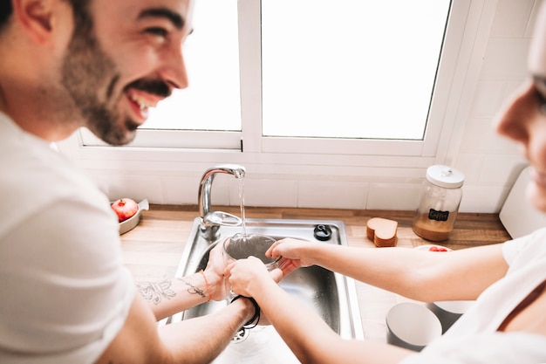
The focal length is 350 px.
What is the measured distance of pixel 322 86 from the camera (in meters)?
1.14

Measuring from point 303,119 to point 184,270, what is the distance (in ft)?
2.06

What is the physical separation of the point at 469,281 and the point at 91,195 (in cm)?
72

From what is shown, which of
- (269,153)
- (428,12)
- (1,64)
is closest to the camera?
(1,64)

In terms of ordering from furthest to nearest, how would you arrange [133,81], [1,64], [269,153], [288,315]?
1. [269,153]
2. [288,315]
3. [133,81]
4. [1,64]

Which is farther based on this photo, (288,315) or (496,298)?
(288,315)

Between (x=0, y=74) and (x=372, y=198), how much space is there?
1107mm

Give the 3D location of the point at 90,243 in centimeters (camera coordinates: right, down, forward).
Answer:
(-23, 8, 44)

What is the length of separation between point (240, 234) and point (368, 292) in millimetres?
426

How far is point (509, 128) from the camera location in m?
0.42

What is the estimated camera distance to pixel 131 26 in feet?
1.45

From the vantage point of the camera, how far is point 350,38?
1052mm

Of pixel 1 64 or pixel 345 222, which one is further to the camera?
pixel 345 222

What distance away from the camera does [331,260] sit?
88 centimetres

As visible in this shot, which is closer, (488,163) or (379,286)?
(379,286)

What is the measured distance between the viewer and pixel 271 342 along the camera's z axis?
93 centimetres

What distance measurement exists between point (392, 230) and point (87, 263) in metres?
0.89

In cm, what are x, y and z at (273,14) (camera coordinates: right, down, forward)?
(0, -50, 103)

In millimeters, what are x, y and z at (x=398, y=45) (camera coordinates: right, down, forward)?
(383, -416, 1059)

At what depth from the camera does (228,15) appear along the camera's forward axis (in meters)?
1.05

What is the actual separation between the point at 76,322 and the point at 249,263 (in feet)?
1.70

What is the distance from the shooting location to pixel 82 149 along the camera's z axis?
4.04ft

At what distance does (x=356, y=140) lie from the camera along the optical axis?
46.1 inches
